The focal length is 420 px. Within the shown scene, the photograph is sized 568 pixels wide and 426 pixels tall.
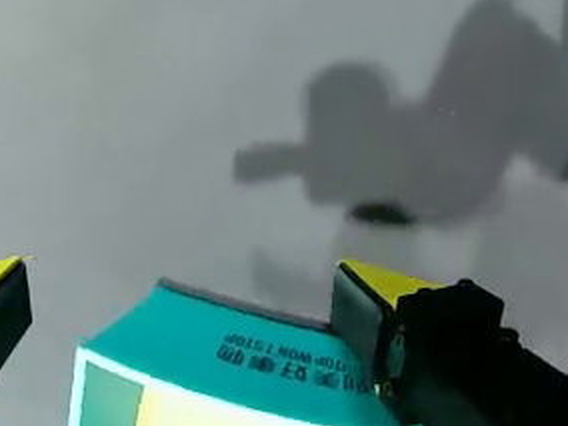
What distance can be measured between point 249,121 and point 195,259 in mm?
133

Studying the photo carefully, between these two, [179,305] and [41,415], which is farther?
[41,415]

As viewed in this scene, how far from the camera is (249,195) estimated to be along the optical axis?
365 mm

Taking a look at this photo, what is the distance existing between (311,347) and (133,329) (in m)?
0.142

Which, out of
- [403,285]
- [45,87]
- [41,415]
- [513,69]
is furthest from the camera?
[41,415]

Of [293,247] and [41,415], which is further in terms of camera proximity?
[41,415]

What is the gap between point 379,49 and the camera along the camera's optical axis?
0.334 meters

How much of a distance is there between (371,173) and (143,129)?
20.7 centimetres

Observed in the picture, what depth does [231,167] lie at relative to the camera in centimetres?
36.2

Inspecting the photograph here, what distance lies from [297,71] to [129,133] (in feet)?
0.539

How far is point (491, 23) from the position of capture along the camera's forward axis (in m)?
0.319

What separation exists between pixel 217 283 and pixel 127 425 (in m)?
0.186

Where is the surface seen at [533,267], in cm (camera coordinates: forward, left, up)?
(34.9, -23.6, -6.4)

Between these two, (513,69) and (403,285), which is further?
(513,69)

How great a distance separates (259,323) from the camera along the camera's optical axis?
0.365 metres

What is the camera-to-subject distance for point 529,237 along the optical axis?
1.133 feet

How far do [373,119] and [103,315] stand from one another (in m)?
0.320

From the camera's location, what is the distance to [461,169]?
0.343 metres

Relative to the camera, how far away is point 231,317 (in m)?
0.364

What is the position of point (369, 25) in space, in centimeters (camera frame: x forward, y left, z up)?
(33.1, -7.8, 15.4)

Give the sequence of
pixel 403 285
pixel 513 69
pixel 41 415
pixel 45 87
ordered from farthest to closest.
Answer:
pixel 41 415
pixel 45 87
pixel 513 69
pixel 403 285

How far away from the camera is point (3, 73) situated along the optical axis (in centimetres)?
37.4

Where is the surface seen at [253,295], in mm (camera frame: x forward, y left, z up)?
(379, 26, -75)
